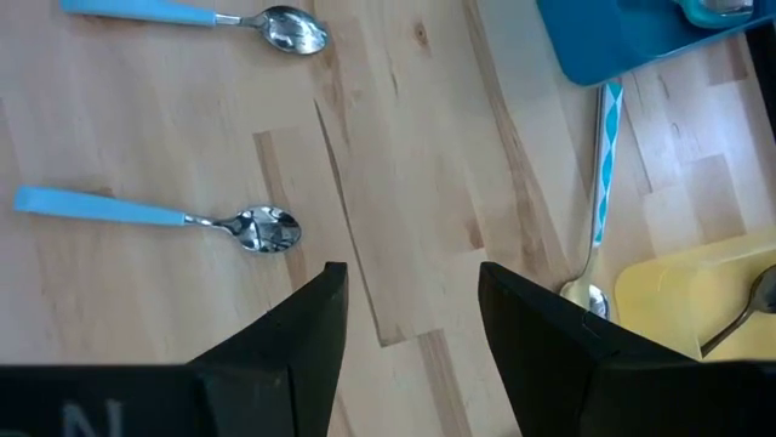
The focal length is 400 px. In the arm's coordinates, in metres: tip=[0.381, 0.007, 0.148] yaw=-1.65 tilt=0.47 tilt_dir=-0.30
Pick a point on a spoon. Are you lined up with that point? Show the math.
Spoon: pixel (264, 230)
Where the gripper would land: (376, 267)
Gap right in the image ≈ -0.069 m
Gap up in the image ≈ 0.022 m
Image right, in the arm's axes = (cos(yaw), sin(yaw)) = (cos(-1.65), sin(-1.65)) = (-0.079, -0.997)
Image up, in the arm's axes = (-sin(yaw), cos(yaw)) = (0.997, -0.079)
Move = gap right × image right + gap up × image up = -0.069 × (-0.079, -0.997) + 0.022 × (0.997, -0.079) = (0.027, 0.067) m
Goal = tip + move = (0.381, 0.007) + (0.027, 0.067) = (0.408, 0.074) m
Distance to move = √(0.027² + 0.067²) = 0.072 m
Lined up (within 0.02 m)? 0.072 ≥ 0.02, so no
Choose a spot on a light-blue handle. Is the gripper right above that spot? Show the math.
Light-blue handle: pixel (41, 200)
Where the gripper would land: (376, 267)
Gap right in the image ≈ -0.190 m
Gap up in the image ≈ 0.036 m
Image right, in the arm's axes = (cos(yaw), sin(yaw)) = (cos(-1.65), sin(-1.65)) = (-0.079, -0.997)
Image up, in the arm's axes = (-sin(yaw), cos(yaw)) = (0.997, -0.079)
Move = gap right × image right + gap up × image up = -0.190 × (-0.079, -0.997) + 0.036 × (0.997, -0.079) = (0.051, 0.187) m
Goal = tip + move = (0.381, 0.007) + (0.051, 0.187) = (0.432, 0.194) m
Distance to move = √(0.051² + 0.187²) = 0.194 m
Lined up (within 0.02 m)? 0.194 ≥ 0.02, so no
